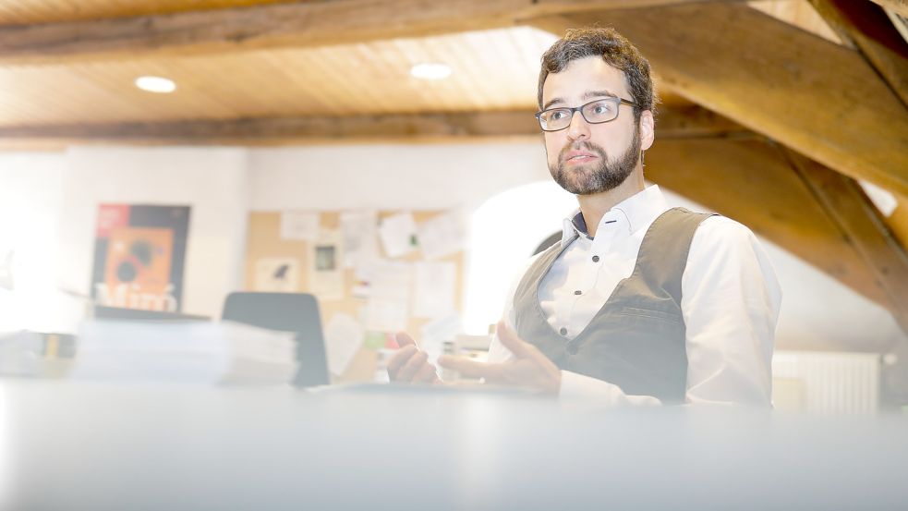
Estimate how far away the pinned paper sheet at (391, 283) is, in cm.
466.0
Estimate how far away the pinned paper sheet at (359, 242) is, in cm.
475.4
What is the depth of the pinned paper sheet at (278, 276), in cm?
490.2
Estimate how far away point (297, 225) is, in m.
4.887
